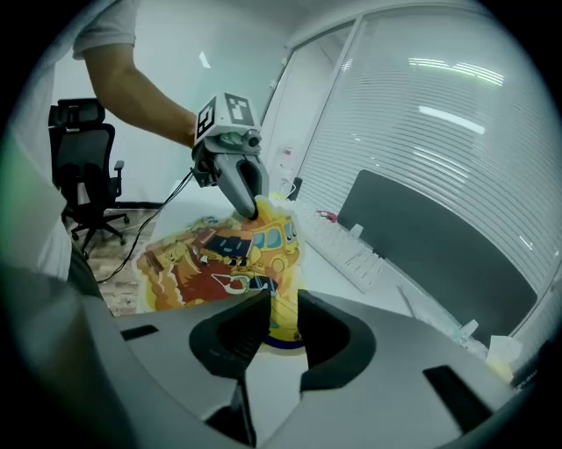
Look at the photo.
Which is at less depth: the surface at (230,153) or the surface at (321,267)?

The surface at (230,153)

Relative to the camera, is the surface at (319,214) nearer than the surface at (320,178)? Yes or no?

Yes

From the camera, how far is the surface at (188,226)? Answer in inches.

About 9.0 inches

